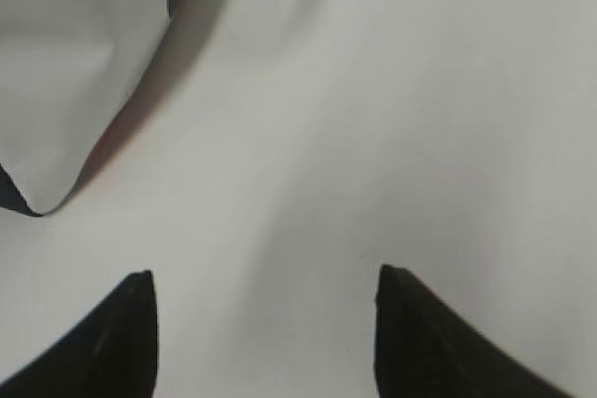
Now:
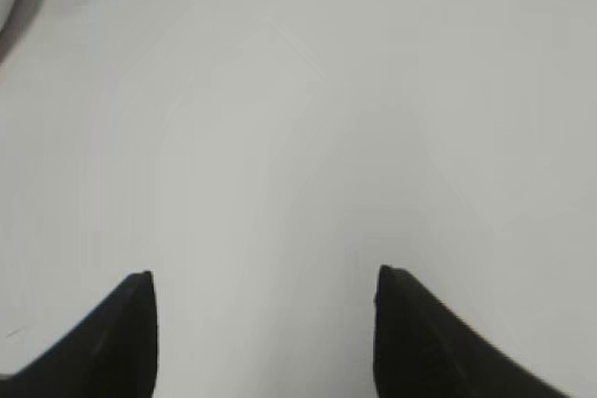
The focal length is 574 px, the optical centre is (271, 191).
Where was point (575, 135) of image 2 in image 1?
out of view
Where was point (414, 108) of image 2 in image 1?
out of view
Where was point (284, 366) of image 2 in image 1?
out of view
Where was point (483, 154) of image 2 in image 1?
out of view
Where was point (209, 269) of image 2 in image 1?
out of view
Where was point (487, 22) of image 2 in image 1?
out of view
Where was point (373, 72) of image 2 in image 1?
out of view
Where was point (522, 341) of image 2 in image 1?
out of view
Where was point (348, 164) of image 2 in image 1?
out of view
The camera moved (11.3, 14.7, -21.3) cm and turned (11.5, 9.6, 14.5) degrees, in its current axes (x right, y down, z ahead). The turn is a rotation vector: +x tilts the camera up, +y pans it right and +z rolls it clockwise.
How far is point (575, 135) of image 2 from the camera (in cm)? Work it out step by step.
Match in image 1: out of view, so can't triangulate
Depth ≈ 40.0 cm
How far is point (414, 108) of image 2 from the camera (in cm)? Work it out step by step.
Match in image 1: out of view, so can't triangulate
Depth ≈ 41.7 cm
